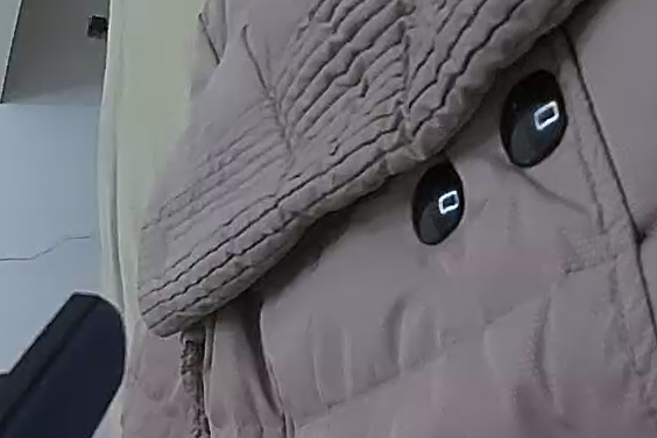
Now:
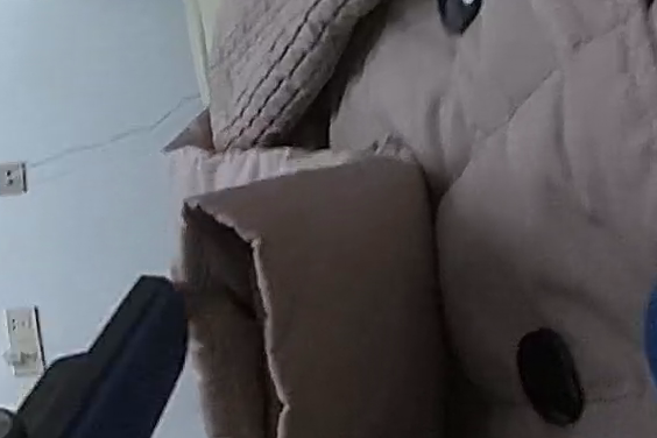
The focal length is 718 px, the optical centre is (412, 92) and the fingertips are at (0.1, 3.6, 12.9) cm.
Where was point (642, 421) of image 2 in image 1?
out of view
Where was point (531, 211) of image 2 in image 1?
[502, 409]
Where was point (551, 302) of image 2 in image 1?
out of view
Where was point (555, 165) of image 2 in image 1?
[532, 373]
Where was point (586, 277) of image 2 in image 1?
out of view
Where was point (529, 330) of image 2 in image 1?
out of view
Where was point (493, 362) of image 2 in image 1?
out of view
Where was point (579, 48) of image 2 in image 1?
[569, 275]
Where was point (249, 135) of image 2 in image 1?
[181, 301]
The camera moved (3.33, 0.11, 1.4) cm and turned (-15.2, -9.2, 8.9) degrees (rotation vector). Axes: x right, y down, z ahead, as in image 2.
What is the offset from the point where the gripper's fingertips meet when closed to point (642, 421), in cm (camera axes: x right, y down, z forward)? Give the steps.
Match in image 1: out of view, so can't triangulate
Estimated depth ~ 14.3 cm
Right of the camera ~ 5.2 cm
Down from the camera ~ 7.4 cm
Offset = (right, down, depth) - fingertips = (5.2, 7.4, 14.3) - (0.1, 3.6, 12.9) = (5.1, 3.8, 1.4) cm
Is that point where the fingertips would close? no
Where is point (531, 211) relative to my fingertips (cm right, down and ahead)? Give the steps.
Match in image 1: (502, 409)
Lens distortion: large, but it has little effect on this depth
Corrected for the turn = (502, 409) rotated by (15.2, 9.2, -8.9) degrees = (644, 183)
Shift in x = 644 - 531 = 113 px
Pixels from centre = 644 - 412 = 232 px
Depth = (focal length * move right - pixels from centre * move ahead) / shift = (718 * 3.33 - 232 * 1.4) / 113 = (2390.94 - 324.8) / 113 = 2066.14 / 113 = 18.3 cm
Right of the camera = (x - centre x) * depth / focal length = (531 - 412) * 18.3 / 718 = 3.0 cm
Down from the camera = (y - centre y) * depth / focal length = (211 - 92) * 18.3 / 718 = 3.0 cm
Offset = (right, down, depth) - fingertips = (3.0, 3.0, 18.3) - (0.1, 3.6, 12.9) = (2.9, -0.6, 5.4) cm
Is that point where the fingertips would close? no
